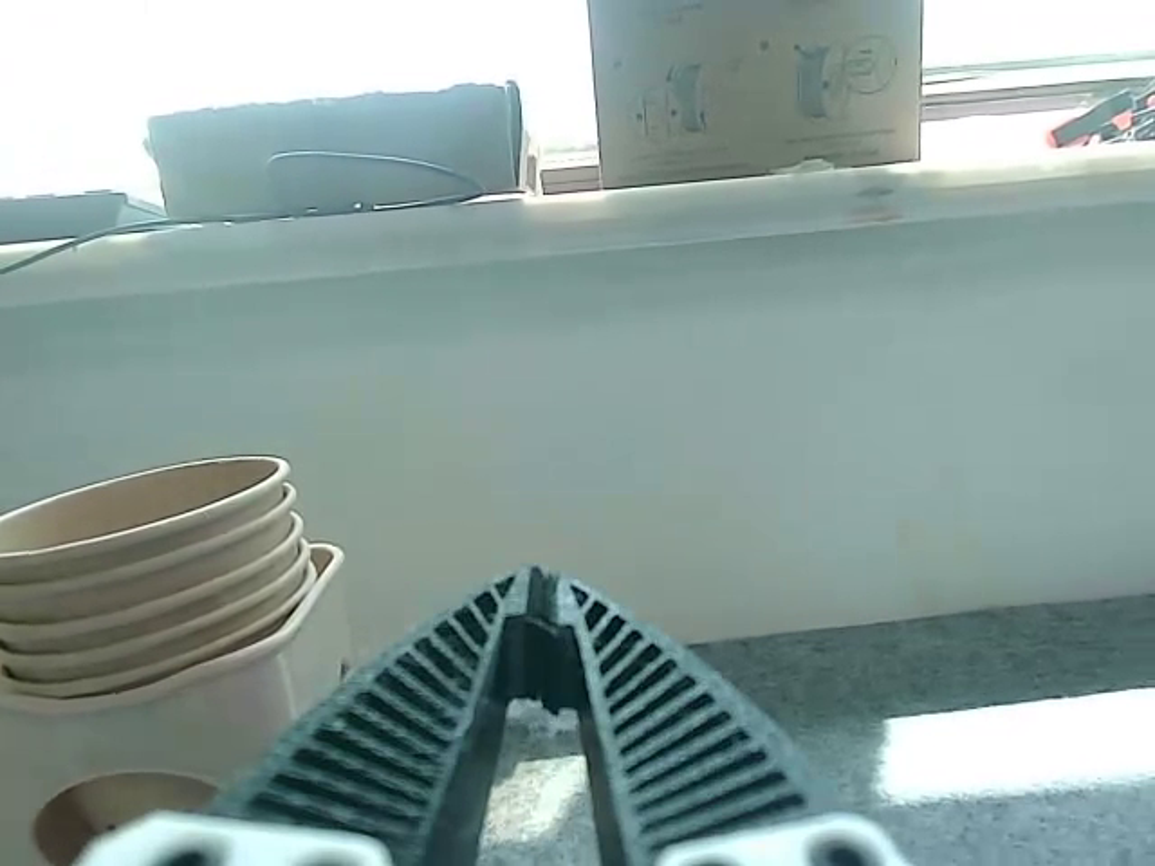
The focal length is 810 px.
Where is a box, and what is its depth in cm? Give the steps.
Pixel: (715, 89)
Opposite edges: (596, 93), (919, 93)
Span in the image = 919 - 596 = 323 px
True span: about 18.6 cm
Distance = focal length * true span / span in the image = 810 * 18.6 / 323 = 46.6 cm
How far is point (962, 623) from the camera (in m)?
0.505
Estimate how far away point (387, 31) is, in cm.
74.7
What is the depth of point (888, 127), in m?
0.475
